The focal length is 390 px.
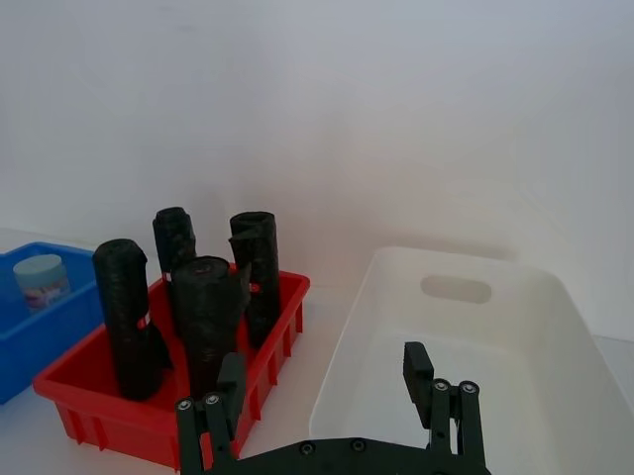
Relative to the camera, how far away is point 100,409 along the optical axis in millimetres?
297

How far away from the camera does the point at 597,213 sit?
0.44 meters

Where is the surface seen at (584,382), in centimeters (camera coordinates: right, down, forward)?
(21.6, 11.6, 30.9)

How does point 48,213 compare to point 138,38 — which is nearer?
point 138,38

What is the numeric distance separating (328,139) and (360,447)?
0.43 m

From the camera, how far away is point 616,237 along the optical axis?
0.44 m

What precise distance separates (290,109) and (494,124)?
0.24 m

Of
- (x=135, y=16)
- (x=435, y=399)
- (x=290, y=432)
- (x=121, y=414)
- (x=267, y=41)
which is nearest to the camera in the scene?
(x=435, y=399)

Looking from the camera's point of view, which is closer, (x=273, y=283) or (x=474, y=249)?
(x=273, y=283)

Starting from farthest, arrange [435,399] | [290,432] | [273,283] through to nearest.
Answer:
[273,283], [290,432], [435,399]

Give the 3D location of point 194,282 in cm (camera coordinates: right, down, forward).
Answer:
(-9.2, 3.4, 29.6)

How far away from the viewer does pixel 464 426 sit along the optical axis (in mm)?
126

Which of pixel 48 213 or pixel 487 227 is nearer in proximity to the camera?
pixel 487 227

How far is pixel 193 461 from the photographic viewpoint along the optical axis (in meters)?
0.12

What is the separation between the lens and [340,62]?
46.0 cm

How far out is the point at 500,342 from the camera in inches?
17.65

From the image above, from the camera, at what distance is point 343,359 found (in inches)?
12.63

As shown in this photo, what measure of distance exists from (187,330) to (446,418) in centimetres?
23.6

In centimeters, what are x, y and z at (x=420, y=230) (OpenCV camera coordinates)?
(13.8, -1.1, 51.2)

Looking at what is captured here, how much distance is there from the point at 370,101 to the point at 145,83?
1.049 feet

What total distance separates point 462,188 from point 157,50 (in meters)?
0.44

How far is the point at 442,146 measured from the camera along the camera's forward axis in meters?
0.46

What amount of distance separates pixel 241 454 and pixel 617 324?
0.47 meters
